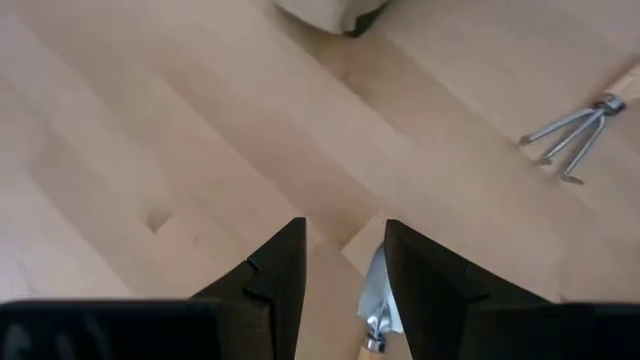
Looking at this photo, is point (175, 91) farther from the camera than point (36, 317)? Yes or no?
Yes.
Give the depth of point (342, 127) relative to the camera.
Approx. 23.9 cm.
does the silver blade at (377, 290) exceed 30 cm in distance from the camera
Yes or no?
No.
